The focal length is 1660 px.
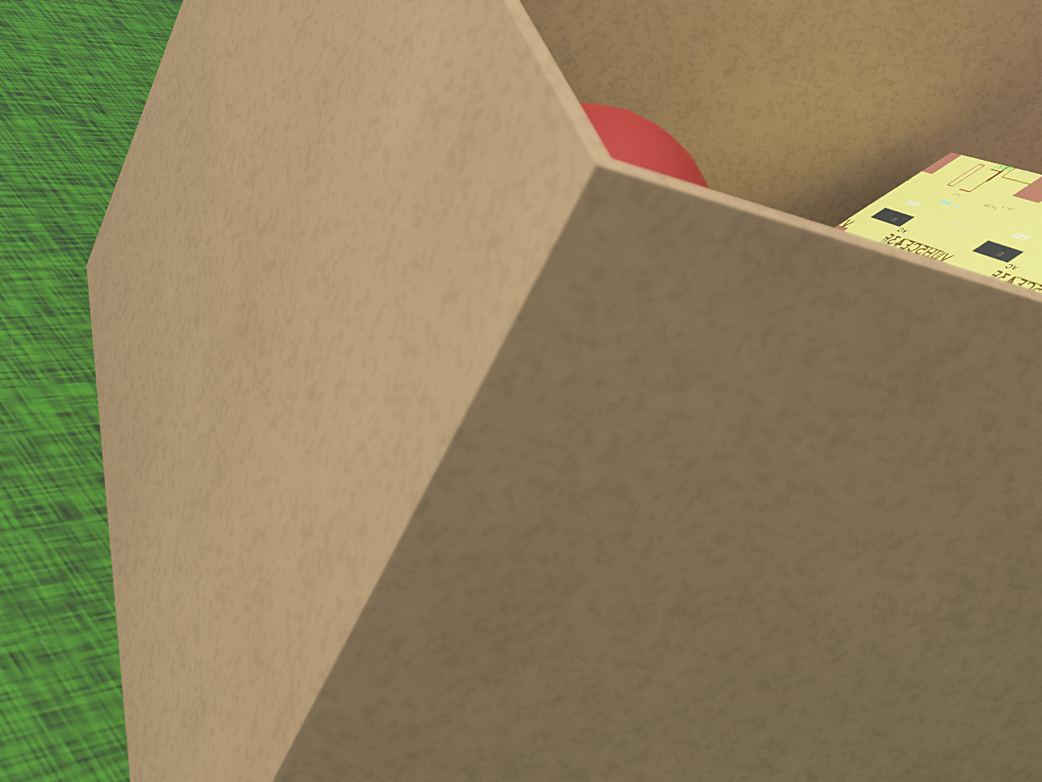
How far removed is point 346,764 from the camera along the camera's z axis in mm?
327

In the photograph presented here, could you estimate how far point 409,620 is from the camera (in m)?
0.307

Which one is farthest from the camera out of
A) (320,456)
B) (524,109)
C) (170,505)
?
(170,505)

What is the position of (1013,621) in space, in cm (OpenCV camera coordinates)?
(10.5, 4.9, 35.3)

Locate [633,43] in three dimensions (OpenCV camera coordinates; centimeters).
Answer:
(4.0, -12.3, 58.5)

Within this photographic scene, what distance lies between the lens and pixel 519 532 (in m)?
0.300

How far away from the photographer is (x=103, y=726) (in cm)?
42.1

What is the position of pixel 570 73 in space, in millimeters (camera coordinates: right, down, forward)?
(17, -112, 586)

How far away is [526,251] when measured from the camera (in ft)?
0.893

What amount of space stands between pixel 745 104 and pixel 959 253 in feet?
0.333

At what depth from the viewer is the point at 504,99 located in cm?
29.3

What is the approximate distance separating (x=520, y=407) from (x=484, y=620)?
5.1 cm

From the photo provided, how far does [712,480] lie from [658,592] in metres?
0.028

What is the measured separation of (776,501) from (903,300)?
4.7cm

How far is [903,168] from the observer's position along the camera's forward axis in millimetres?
649

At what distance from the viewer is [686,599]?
0.323 meters

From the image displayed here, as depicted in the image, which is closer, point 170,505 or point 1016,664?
point 1016,664

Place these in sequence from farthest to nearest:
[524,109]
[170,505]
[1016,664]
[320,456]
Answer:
[170,505], [1016,664], [320,456], [524,109]

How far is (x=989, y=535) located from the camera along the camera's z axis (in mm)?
334

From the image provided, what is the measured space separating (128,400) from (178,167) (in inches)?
2.82

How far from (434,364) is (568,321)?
0.108 feet

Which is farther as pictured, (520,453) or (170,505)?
(170,505)

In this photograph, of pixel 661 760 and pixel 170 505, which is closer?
pixel 661 760
